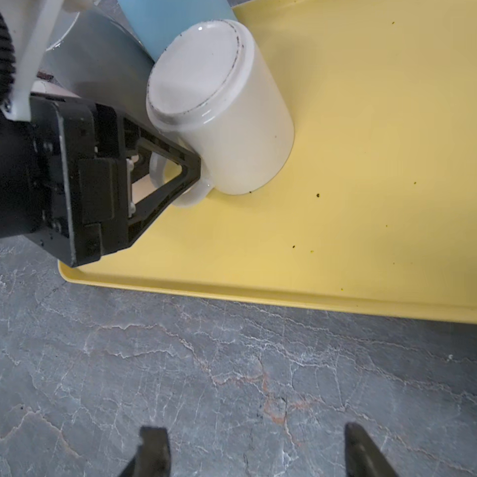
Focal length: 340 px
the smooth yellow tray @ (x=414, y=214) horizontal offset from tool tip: 10.0 cm to the right
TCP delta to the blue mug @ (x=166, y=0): 6.3 cm to the left / 13.4 cm up / 24.3 cm forward
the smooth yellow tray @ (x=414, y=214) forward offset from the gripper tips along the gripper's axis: 13.4 cm
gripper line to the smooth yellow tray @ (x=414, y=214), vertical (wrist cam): 1.5 cm up
